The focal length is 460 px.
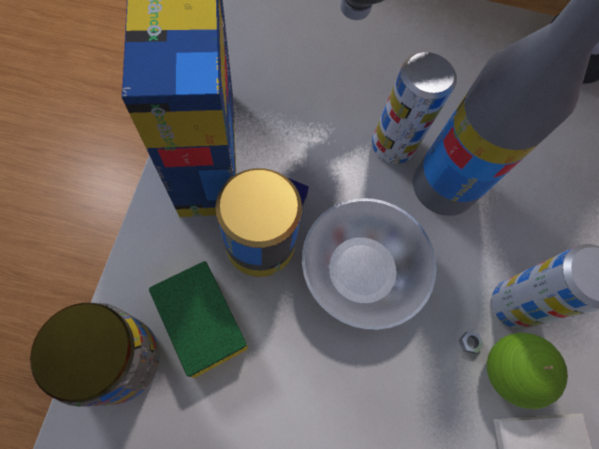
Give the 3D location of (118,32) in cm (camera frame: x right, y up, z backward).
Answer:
(-52.5, 55.7, -133.7)

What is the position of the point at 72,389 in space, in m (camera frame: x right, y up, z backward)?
(-0.170, -0.124, -0.346)

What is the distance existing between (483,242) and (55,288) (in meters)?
0.959

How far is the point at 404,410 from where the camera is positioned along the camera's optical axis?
17.65 inches

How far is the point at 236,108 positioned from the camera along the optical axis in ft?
1.818

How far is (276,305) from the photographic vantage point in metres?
0.475

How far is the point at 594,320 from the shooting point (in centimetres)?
49.3

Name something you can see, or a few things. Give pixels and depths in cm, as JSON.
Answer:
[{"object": "bowl", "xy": [369, 264], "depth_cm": 49.3}, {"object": "sponge", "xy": [197, 319], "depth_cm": 42.9}, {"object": "box", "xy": [182, 96], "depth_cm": 30.4}, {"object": "can", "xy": [258, 221], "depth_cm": 38.9}]

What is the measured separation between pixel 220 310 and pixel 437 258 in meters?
0.240

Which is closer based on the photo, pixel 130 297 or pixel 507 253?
pixel 130 297

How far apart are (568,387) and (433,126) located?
0.320 metres

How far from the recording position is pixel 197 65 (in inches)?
12.26

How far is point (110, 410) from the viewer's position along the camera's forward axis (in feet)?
1.412

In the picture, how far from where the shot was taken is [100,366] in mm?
353

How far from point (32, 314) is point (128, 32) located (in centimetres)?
94.1

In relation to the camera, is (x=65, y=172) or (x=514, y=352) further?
(x=65, y=172)

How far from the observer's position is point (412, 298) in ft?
1.521

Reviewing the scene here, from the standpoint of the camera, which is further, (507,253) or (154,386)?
(507,253)
